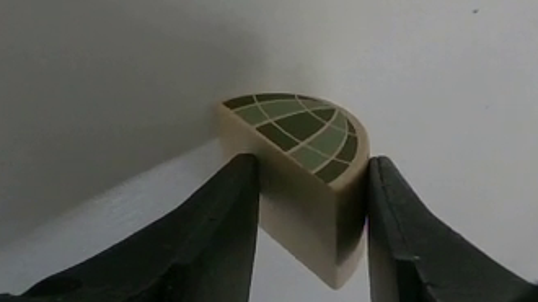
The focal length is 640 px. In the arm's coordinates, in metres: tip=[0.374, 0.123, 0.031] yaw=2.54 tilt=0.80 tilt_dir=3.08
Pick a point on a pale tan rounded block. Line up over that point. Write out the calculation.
Pale tan rounded block: at (312, 204)
Spot straight below the gripper: (310, 172)
Gap right in the picture ~ -0.008 m
Gap up in the picture ~ 0.002 m
Picture right, in the arm's axes = (cos(yaw), sin(yaw)) = (cos(2.54), sin(2.54)) = (-0.824, 0.566)
Picture up, in the arm's axes = (-sin(yaw), cos(yaw)) = (-0.566, -0.824)
Move = gap right * picture right + gap up * picture up = -0.008 * (-0.824, 0.566) + 0.002 * (-0.566, -0.824) = (0.005, -0.006) m
Goal = tip + move = (0.374, 0.123) + (0.005, -0.006) = (0.379, 0.117) m
Distance to move = sqrt(0.005**2 + (-0.006)**2) = 0.008 m
Lined up to begin with (within 0.02 m)? 0.008 < 0.02, so yes
